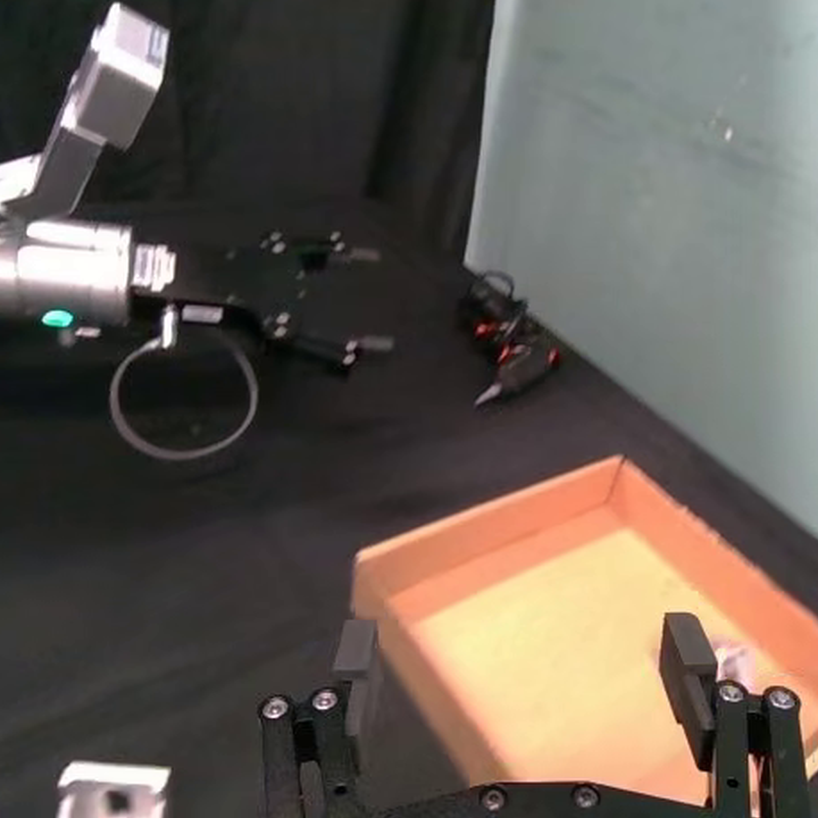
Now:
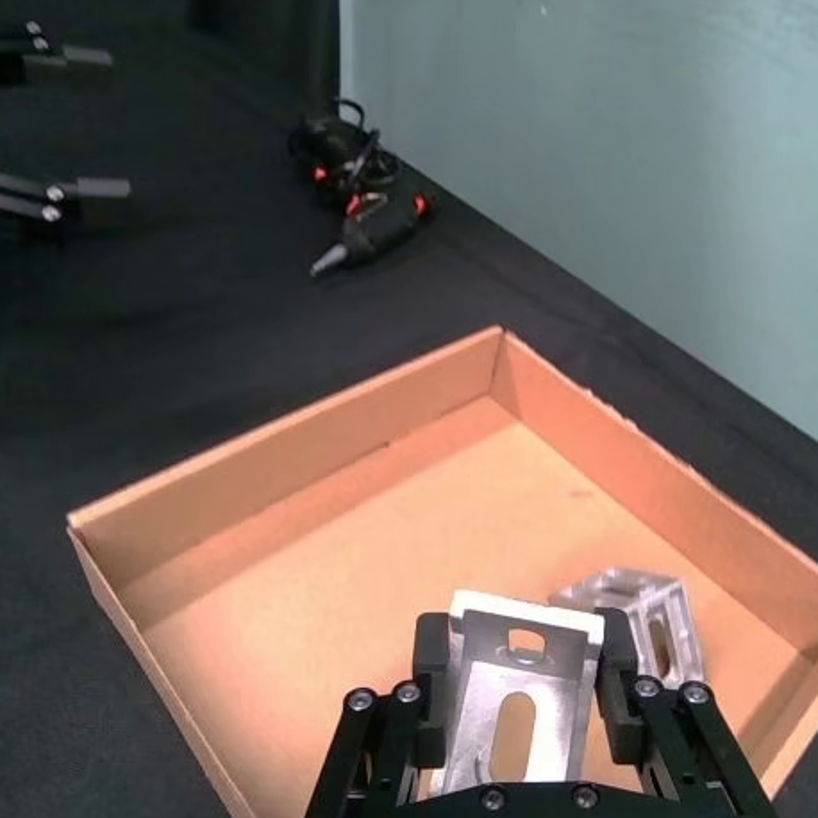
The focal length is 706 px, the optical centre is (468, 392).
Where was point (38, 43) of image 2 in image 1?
[337, 247]
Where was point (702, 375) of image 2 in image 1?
[767, 508]
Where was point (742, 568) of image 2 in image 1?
[791, 648]
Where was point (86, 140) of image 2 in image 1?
[305, 288]
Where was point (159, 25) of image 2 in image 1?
[345, 196]
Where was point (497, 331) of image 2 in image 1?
[619, 458]
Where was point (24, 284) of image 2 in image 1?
[280, 395]
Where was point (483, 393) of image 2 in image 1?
[602, 503]
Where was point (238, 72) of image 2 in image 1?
[406, 237]
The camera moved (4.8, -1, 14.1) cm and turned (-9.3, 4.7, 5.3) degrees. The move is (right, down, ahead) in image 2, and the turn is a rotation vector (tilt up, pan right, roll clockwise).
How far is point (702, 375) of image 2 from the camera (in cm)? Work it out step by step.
In image 1: (767, 508)
Lens distortion: small
With the camera's turn undone = (767, 508) rotated by (9.3, -4.7, -5.3) degrees = (702, 366)
Parallax in y = 366 − 375 = -9 px, too small to triangulate
Depth by eye ≈ 40.8 cm
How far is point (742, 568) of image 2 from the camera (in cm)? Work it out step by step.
In image 1: (791, 648)
Lens distortion: small
With the camera's turn undone = (791, 648) rotated by (9.3, -4.7, -5.3) degrees = (728, 493)
Parallax in y = 493 − 568 = -75 px
Pixels from centre = 493 − 392 = 101 px
Depth = (focal length × move down − pixels from centre × move ahead) / parallax = (706 × (-1) − 101 × 14.1) / (-75) = (-706 − 1424.1) / (-75) = -2130.1 / (-75) = 28.4 cm
